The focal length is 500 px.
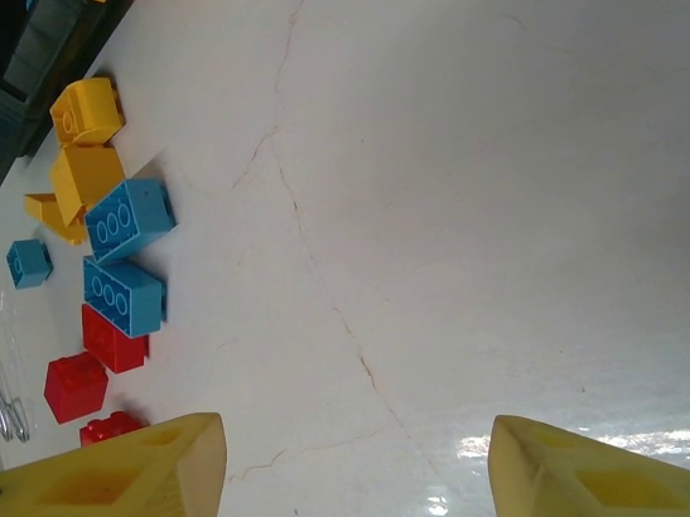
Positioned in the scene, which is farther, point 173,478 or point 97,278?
point 97,278

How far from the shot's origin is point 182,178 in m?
0.27

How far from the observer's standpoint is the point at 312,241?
0.21 m

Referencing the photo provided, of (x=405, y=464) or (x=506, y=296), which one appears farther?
(x=405, y=464)

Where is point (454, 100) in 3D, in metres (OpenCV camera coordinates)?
(0.036, -0.051, 0.160)

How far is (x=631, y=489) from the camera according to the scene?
2.79 inches

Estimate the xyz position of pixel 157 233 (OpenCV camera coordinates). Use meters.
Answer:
(-0.103, -0.013, 0.272)

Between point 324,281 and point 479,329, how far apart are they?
71 millimetres

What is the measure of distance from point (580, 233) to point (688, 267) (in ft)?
0.09

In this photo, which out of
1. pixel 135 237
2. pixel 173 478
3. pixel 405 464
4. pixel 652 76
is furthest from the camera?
pixel 135 237

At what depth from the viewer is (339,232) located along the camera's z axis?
201 mm

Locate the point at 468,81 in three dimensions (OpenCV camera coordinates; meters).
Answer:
(0.039, -0.056, 0.156)

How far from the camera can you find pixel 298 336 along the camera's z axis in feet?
0.74

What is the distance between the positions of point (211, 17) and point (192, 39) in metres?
0.02

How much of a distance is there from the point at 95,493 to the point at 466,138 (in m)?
0.14

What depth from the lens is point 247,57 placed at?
0.22 meters

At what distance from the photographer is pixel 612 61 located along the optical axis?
12.9 centimetres

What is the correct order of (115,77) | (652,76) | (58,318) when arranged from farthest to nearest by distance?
(58,318) > (115,77) > (652,76)

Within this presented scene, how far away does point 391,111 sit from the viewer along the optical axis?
17.7 centimetres

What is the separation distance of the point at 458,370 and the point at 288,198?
10.2cm

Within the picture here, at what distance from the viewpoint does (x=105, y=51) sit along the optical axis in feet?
1.00

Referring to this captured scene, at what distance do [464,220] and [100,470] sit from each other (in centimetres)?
12.7
